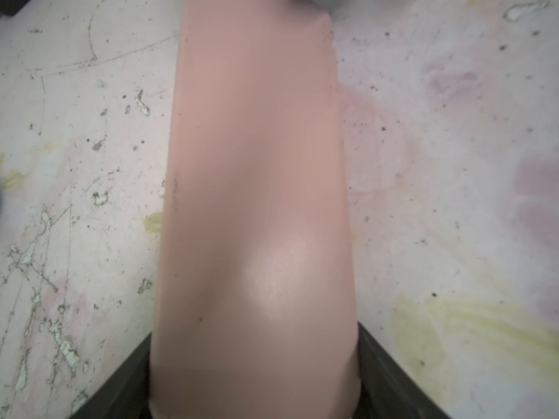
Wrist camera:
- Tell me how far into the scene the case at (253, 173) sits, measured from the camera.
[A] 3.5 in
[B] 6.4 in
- A
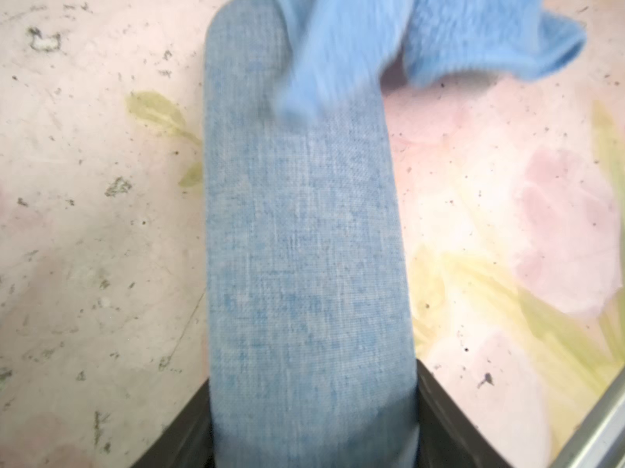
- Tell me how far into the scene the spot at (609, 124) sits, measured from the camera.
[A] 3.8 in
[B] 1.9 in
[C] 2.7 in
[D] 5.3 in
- D
